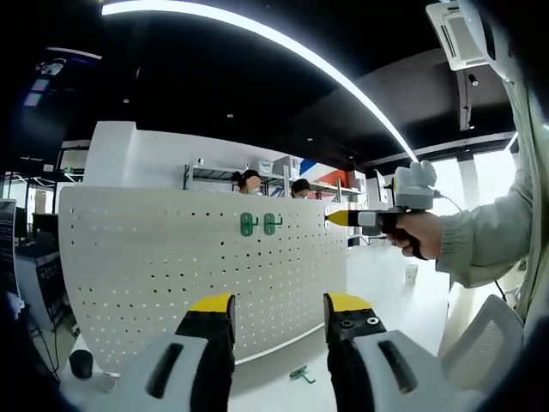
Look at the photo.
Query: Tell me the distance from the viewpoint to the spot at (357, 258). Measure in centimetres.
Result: around 135.5 centimetres
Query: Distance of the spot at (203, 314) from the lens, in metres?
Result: around 0.073 metres
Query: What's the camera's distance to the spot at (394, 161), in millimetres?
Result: around 4633 millimetres
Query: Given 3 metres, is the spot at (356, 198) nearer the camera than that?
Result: nope
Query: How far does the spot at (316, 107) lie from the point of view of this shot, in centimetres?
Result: around 261.5 centimetres
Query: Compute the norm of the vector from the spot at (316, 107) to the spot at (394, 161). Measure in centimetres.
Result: around 357.1 centimetres
